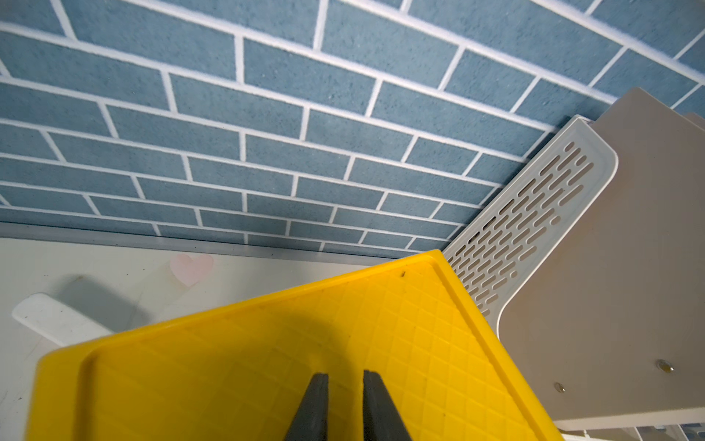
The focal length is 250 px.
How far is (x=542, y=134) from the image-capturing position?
0.296 metres

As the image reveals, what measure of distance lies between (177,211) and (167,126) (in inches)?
4.86

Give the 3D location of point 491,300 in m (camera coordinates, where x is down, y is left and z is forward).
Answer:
(0.082, -0.199, 0.335)

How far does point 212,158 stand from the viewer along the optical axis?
285 mm

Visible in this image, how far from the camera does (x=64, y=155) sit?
26.6 centimetres

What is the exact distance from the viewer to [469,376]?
4.42 inches

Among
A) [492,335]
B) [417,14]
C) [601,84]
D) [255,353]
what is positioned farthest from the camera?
[601,84]

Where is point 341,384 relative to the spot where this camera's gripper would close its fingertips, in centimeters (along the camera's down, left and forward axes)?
(0.4, 0.1, 0.2)

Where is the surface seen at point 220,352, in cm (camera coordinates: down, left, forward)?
(4.1, 4.6, 9.2)

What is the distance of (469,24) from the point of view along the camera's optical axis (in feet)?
0.686

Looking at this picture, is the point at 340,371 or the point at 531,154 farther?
the point at 531,154

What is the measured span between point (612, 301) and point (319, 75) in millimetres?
338

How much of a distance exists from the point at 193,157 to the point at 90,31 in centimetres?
11.4

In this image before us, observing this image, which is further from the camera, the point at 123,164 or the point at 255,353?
the point at 123,164

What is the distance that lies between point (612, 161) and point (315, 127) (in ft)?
0.948

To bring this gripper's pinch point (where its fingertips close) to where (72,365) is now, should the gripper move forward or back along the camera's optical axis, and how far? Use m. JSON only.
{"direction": "back", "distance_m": 0.017}

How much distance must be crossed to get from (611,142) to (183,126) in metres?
0.436

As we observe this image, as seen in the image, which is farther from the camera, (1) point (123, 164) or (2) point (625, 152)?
(1) point (123, 164)

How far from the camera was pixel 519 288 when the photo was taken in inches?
11.71

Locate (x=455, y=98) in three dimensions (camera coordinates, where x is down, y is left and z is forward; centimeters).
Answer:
(-13.3, -11.5, 25.6)

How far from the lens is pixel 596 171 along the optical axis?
0.796 ft

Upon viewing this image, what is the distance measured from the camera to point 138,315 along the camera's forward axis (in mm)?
291

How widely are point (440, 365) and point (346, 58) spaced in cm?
23.5

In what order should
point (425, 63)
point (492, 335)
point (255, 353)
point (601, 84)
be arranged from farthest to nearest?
point (601, 84), point (425, 63), point (492, 335), point (255, 353)

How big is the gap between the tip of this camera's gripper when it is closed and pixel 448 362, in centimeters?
5.1

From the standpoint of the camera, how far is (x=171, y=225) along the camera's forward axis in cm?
36.0

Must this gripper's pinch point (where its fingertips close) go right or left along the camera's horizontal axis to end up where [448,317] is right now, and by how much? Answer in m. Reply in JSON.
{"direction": "right", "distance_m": 0.054}
